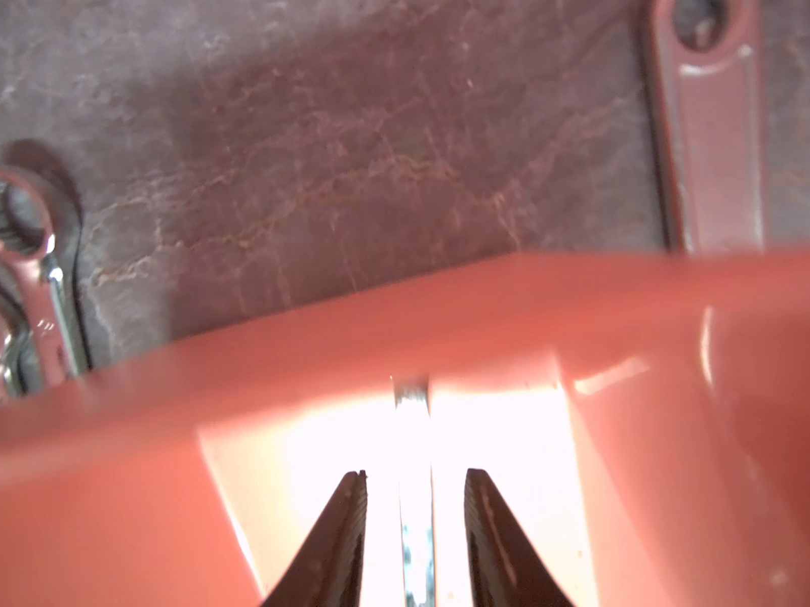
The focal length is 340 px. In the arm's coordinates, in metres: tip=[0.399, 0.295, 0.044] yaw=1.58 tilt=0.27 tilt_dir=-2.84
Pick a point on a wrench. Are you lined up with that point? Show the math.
Wrench: pixel (37, 251)
Where the gripper would land: (419, 425)
Offset right in the picture: about -0.135 m
Offset up in the picture: about 0.058 m
Picture right, in the arm's axes = (cos(yaw), sin(yaw)) = (cos(1.58), sin(1.58)) = (-0.009, 1.000)
Picture up, in the arm's axes = (-sin(yaw), cos(yaw)) = (-1.000, -0.009)
Move = offset right * picture right + offset up * picture up = -0.135 * (-0.009, 1.000) + 0.058 * (-1.000, -0.009) = (-0.057, -0.136) m
Target = tip + move = (0.399, 0.295) + (-0.057, -0.136) = (0.342, 0.159) m
Length of the move = sqrt((-0.057)^2 + (-0.136)^2) = 0.147 m
Lined up (within 0.02 m)? 0.147 >= 0.02, so no
